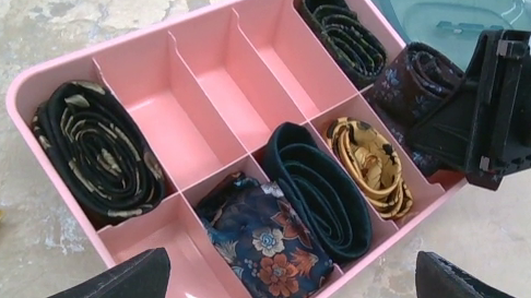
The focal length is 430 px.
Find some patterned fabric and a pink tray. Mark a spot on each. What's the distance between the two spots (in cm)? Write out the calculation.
Patterned fabric: at (255, 229), depth: about 30.3 cm
Pink tray: at (211, 78), depth: about 40.5 cm
Gap across the image: about 14.6 cm
Depth gap = 40.5 - 30.3 = 10.2 cm
Distance = sqrt(gap across the image^2 + depth gap^2) = sqrt(14.6^2 + 10.2^2) = 17.8 cm
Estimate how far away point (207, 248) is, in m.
0.33
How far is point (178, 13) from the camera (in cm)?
42.6
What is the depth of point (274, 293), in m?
0.29
